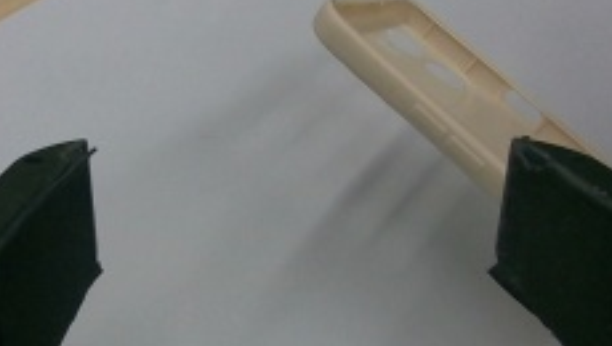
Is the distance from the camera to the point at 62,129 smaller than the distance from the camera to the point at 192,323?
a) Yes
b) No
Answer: b) No
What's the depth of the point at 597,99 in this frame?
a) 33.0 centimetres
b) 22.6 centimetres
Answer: a) 33.0 centimetres
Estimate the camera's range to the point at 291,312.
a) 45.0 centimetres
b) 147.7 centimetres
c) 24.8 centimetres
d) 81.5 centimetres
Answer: c) 24.8 centimetres
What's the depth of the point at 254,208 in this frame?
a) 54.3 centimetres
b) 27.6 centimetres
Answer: b) 27.6 centimetres
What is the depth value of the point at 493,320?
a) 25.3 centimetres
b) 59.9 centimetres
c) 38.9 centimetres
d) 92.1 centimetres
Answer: a) 25.3 centimetres
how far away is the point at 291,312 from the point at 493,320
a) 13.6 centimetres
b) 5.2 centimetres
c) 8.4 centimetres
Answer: c) 8.4 centimetres
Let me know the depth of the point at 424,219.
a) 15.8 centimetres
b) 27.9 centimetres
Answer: b) 27.9 centimetres
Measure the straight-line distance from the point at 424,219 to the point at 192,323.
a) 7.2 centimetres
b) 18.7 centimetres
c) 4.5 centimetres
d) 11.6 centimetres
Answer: d) 11.6 centimetres
